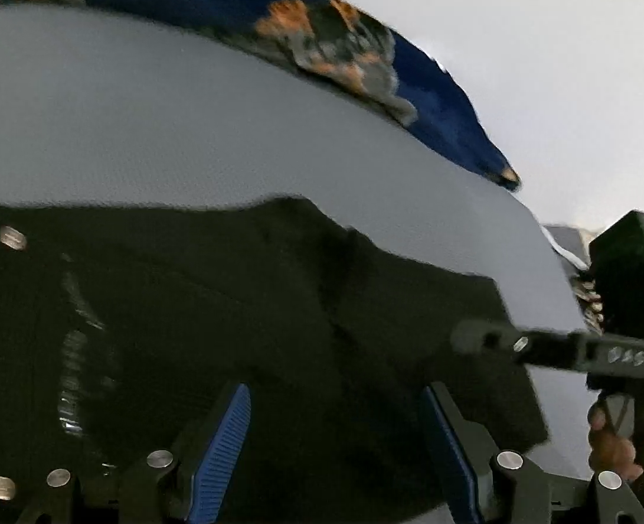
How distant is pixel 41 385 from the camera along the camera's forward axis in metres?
0.122

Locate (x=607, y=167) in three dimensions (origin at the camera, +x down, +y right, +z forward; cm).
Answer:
(-29.1, 81.0, 77.7)

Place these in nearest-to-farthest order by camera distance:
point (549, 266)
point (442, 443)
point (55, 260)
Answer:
point (442, 443) → point (55, 260) → point (549, 266)

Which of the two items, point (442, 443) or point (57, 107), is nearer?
point (442, 443)

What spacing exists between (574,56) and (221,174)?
28.39 inches

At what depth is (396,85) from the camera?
1.629 ft

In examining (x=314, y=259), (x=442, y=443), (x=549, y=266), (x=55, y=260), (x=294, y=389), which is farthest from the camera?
(x=549, y=266)

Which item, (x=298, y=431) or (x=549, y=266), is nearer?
(x=298, y=431)

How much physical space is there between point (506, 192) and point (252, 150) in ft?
2.032

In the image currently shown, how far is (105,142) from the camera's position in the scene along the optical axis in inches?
9.60

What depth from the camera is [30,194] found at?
0.612ft

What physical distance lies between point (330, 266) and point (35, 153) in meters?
0.250

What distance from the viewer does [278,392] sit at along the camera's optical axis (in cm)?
19.9

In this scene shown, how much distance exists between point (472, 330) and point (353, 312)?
0.099 metres

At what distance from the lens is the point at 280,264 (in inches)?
9.86

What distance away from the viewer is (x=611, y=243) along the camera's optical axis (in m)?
0.194

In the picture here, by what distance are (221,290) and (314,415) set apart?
94 mm

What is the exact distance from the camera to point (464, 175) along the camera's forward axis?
2.017 ft

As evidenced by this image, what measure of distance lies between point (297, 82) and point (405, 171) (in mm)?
194

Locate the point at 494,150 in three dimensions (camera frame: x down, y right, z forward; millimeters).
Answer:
(-234, 351, 662)

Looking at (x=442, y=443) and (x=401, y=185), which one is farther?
(x=401, y=185)

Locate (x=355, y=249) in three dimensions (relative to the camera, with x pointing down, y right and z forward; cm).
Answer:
(-1.1, 2.7, 29.9)

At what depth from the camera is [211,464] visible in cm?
7.5
